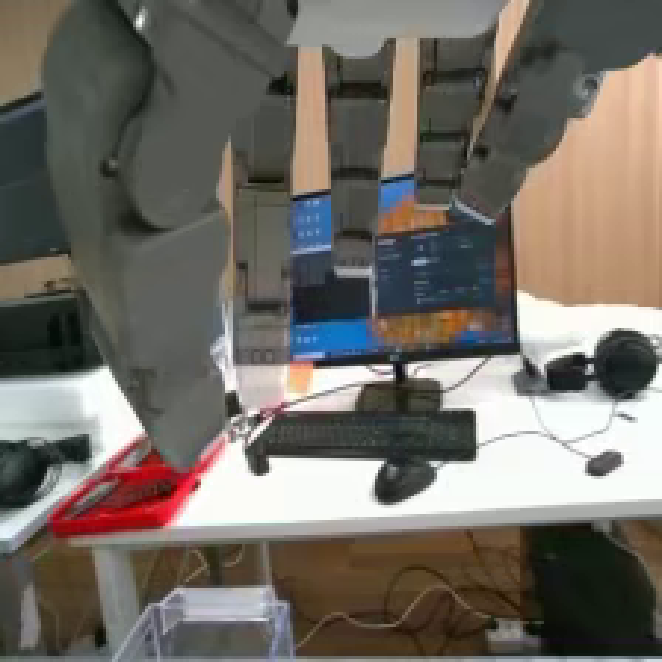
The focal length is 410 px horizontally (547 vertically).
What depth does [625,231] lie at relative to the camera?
217.9 centimetres

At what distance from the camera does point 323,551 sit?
175.5 cm

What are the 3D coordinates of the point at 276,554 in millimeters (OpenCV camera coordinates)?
(-260, 746, 1778)

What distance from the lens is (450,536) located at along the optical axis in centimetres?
172.7

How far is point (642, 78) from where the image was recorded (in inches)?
81.48

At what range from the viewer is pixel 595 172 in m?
2.143

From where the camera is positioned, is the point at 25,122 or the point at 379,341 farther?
the point at 25,122

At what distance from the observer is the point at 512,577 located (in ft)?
4.900

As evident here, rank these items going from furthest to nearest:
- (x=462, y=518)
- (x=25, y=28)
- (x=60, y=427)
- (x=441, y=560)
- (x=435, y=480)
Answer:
1. (x=25, y=28)
2. (x=441, y=560)
3. (x=60, y=427)
4. (x=435, y=480)
5. (x=462, y=518)

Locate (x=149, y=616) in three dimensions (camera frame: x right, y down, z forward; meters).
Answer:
(-0.131, 0.152, 0.282)

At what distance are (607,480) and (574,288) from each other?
1930 millimetres

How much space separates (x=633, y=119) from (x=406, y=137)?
118.3 cm

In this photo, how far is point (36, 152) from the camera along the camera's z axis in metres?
1.068

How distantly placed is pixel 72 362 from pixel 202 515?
0.519 metres

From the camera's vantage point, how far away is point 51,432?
3.081 feet

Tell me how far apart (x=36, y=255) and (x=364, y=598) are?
1.355m

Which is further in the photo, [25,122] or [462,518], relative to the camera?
[25,122]

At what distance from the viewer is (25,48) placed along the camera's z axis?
2357mm

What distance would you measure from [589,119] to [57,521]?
99.96 inches

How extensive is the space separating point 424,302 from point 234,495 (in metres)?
0.501

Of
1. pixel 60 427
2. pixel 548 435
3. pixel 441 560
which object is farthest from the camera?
pixel 441 560

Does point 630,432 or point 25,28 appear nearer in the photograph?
point 630,432

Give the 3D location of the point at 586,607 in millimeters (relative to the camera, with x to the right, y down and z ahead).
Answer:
(472, 394, 754)
